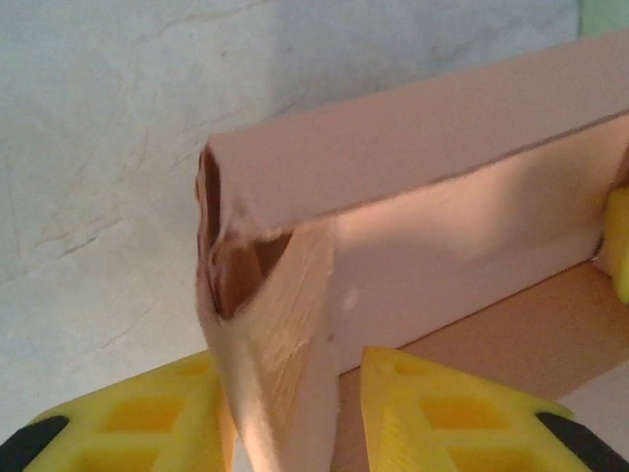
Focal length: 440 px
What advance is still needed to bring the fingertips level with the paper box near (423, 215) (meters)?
0.043
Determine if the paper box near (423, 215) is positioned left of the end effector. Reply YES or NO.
NO.
